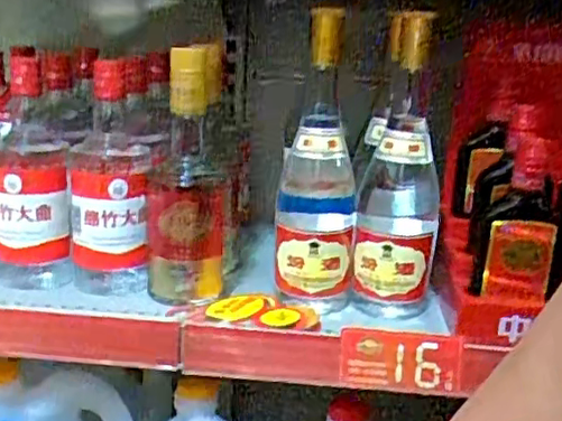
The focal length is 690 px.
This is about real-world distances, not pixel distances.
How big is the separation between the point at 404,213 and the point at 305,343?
0.591 ft

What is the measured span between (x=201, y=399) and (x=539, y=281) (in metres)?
0.33

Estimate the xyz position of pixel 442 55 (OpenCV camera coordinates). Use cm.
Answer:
(14.2, -13.6, 62.1)

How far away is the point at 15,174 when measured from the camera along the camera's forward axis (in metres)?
0.63

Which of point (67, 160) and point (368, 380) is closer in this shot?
point (368, 380)

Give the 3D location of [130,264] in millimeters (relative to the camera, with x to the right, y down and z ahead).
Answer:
(-148, 53, 668)

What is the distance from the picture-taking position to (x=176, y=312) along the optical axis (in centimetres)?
63.4

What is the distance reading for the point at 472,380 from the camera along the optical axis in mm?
570

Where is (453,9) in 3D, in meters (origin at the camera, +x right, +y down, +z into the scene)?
(0.146, -0.170, 0.599)

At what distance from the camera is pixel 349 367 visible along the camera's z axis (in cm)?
57.4

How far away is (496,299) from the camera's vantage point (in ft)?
1.96

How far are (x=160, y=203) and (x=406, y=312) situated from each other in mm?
255

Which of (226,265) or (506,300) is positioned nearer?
(506,300)

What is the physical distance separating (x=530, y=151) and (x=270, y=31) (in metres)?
0.27

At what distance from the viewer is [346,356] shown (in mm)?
572

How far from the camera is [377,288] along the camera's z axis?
64.4cm

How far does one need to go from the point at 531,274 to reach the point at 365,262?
0.14 metres

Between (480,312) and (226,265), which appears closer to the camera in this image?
(480,312)

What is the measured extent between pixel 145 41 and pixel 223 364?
855 mm

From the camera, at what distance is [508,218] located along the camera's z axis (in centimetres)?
59.1

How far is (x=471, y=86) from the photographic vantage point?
639 mm
